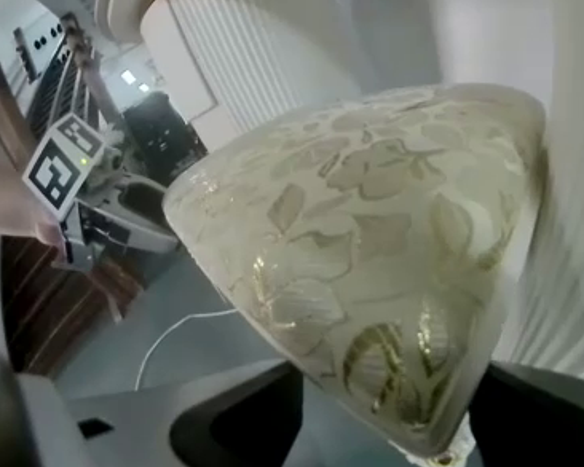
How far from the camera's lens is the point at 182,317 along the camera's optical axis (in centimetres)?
86.1

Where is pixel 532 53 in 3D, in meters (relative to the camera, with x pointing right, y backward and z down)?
(0.378, -0.221, -0.335)

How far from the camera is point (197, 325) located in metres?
0.79

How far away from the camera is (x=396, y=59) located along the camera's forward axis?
51.0cm

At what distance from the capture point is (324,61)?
531 mm

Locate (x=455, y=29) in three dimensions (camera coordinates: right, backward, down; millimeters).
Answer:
(291, -330, -434)

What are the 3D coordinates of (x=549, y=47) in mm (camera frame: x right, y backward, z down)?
(383, -186, -331)

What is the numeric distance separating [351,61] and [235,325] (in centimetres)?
77.2

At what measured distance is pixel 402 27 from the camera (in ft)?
1.44

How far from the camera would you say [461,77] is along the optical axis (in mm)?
389

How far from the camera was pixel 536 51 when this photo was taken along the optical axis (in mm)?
211

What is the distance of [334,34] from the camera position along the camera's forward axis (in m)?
0.48

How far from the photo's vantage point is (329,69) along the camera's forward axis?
539mm

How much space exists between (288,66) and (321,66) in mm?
99
